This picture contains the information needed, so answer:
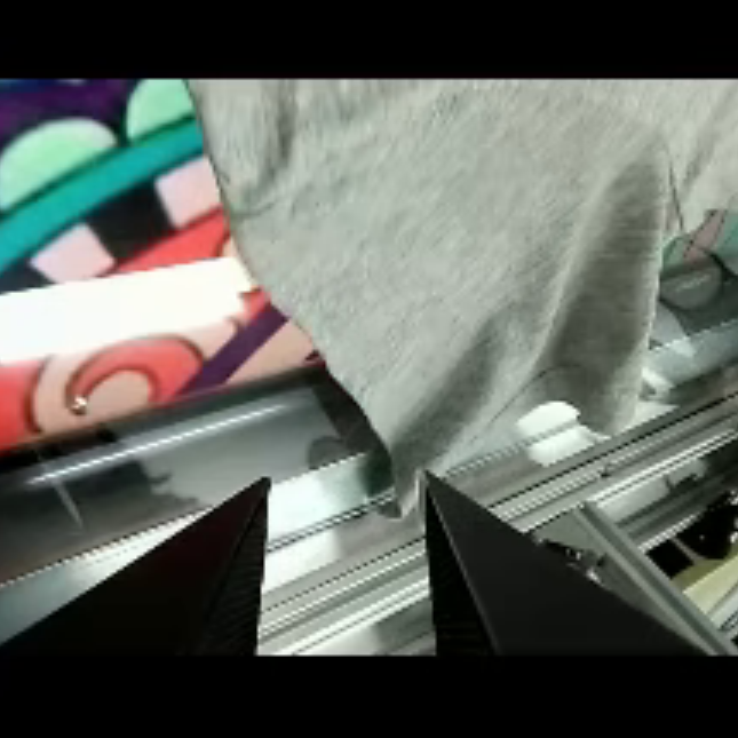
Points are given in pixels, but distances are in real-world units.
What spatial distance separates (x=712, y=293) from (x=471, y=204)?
0.727 feet

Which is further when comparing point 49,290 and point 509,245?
point 509,245

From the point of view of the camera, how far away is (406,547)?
40.3cm

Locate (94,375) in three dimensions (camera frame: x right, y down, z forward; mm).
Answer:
(-76, 2, 225)

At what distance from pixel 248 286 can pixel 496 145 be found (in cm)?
8.4

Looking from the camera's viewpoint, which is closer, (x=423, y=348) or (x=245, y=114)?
(x=245, y=114)

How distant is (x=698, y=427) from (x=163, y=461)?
0.394m

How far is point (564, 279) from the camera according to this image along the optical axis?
1.066ft

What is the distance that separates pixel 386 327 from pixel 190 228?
85mm

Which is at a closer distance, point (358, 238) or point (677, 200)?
point (358, 238)

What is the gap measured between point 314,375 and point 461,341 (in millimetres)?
59

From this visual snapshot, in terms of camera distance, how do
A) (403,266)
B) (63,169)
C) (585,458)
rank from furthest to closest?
(585,458), (403,266), (63,169)

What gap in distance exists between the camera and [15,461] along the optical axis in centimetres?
23.1

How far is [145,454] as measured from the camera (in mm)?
260

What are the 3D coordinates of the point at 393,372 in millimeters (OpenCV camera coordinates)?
(9, 1, 293)

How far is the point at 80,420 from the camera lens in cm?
23.4

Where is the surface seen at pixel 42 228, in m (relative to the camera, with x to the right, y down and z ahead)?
(-0.074, -0.032, 0.185)

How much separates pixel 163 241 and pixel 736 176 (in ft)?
0.830

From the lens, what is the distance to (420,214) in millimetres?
246

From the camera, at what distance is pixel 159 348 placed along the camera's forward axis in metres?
0.232

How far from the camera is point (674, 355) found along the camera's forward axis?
0.457 meters

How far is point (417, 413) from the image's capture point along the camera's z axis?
32.3cm

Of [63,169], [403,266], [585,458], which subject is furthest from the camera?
[585,458]
